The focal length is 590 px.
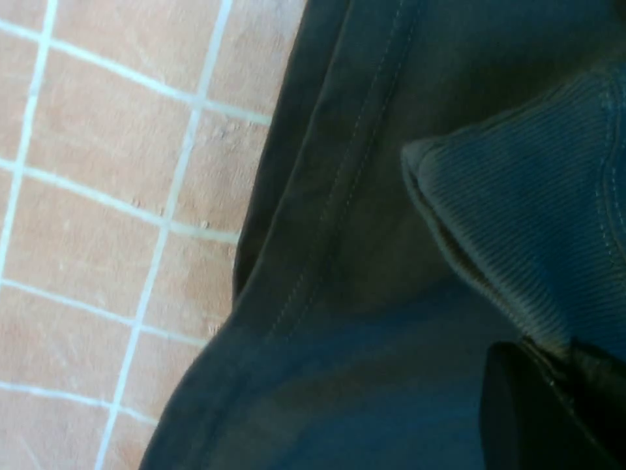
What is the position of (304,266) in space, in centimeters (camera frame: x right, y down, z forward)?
(-0.3, 1.0, 18.2)

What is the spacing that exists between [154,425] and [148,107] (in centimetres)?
11.9

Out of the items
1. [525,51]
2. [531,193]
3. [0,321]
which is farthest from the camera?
[0,321]

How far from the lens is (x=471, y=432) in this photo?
0.209m

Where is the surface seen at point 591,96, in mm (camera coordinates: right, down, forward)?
(59, -29, 125)

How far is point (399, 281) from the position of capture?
0.594 feet

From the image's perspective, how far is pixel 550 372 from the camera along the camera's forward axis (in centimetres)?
10.5

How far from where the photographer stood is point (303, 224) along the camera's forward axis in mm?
181

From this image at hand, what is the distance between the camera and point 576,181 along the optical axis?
122 millimetres

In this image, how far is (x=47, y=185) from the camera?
0.186m

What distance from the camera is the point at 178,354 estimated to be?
0.696ft

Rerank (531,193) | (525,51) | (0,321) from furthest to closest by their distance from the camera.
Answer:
(0,321) → (525,51) → (531,193)

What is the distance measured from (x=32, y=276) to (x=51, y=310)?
14 millimetres

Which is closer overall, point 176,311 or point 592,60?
point 592,60

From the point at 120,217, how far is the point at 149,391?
0.225 feet

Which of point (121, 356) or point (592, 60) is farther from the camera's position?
point (121, 356)

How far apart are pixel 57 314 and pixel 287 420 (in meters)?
0.087

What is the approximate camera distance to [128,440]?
225 mm

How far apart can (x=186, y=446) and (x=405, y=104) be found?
0.146 meters

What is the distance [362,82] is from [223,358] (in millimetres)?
99

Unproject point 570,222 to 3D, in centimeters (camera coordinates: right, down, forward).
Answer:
(5.3, -0.2, 12.1)

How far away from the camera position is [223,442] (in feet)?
0.685
